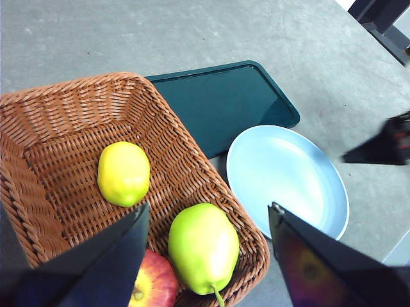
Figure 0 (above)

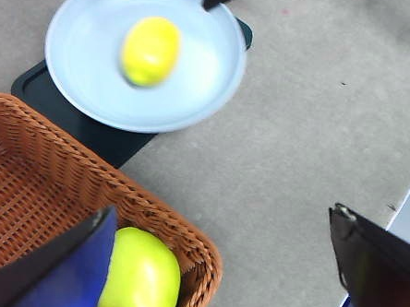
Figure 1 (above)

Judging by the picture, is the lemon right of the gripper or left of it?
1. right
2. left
2
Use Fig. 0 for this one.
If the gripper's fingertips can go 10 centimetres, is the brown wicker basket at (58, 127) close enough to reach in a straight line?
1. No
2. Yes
1
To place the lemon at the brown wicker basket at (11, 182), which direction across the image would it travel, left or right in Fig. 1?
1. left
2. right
1
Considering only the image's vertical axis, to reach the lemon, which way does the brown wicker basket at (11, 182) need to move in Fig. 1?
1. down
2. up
2
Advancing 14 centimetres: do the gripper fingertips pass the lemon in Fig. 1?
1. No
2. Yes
1
